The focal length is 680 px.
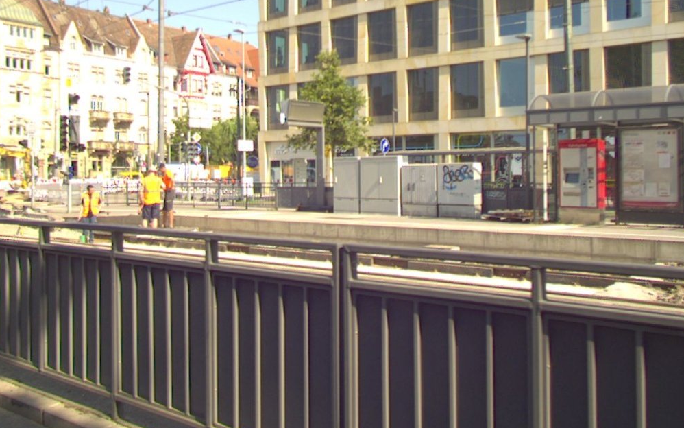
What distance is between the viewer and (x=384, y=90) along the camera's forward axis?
1618 inches

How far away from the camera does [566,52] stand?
29.8 metres

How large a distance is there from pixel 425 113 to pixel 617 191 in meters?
23.8

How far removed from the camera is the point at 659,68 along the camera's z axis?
3239 centimetres

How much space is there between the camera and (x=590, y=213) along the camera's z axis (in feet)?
53.6

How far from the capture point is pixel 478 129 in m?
37.5

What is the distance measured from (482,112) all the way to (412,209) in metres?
19.7

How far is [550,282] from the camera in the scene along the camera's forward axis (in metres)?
10.5

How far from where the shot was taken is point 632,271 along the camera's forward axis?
1132 centimetres

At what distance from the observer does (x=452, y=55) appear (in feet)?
125

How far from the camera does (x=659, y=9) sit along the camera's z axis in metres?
32.2

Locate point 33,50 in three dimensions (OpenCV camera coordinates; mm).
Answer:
(-33942, -17466, 71581)

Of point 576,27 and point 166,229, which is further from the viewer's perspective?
point 576,27

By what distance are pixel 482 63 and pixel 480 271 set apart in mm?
28030

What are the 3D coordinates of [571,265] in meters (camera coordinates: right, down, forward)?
(3.79, 0.81, 11.86)

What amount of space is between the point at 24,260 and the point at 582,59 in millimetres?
31307

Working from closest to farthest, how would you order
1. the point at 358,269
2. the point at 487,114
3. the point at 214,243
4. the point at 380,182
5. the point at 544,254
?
the point at 358,269 < the point at 544,254 < the point at 214,243 < the point at 380,182 < the point at 487,114

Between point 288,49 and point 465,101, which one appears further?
point 288,49

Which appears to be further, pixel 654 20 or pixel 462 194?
pixel 654 20

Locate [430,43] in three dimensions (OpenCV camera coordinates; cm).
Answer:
(502, -951, 3935)

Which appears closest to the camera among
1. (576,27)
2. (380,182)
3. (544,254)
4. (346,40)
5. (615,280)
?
(615,280)

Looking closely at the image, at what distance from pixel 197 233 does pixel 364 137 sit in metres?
17.8

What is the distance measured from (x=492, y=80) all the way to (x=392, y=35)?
7037mm
